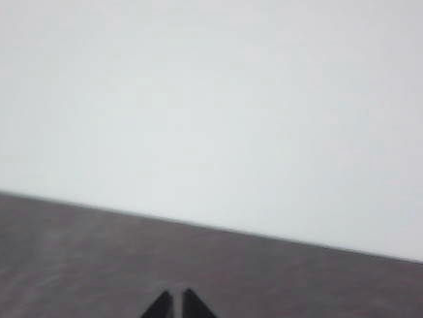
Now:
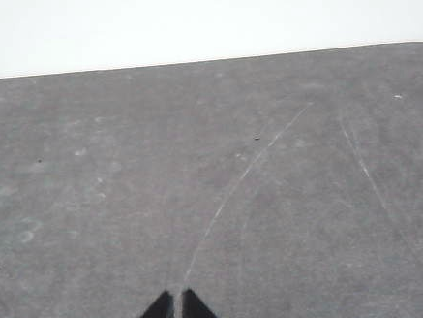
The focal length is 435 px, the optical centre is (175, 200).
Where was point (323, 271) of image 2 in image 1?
out of view
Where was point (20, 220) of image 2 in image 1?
out of view
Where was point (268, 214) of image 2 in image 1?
out of view
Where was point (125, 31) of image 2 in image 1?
[231, 202]
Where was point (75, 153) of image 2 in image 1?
out of view
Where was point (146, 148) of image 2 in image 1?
out of view
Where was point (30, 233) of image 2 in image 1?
out of view
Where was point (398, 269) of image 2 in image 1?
out of view
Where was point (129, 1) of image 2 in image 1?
[241, 181]
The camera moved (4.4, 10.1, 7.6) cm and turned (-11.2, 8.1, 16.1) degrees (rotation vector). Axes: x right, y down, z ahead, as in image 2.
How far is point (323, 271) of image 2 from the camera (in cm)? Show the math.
Same point in image 1: out of view, so can't triangulate
Depth by eye ~ 29.4 cm
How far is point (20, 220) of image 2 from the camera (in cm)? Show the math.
Same point in image 1: out of view, so can't triangulate
Depth by eye ~ 36.3 cm
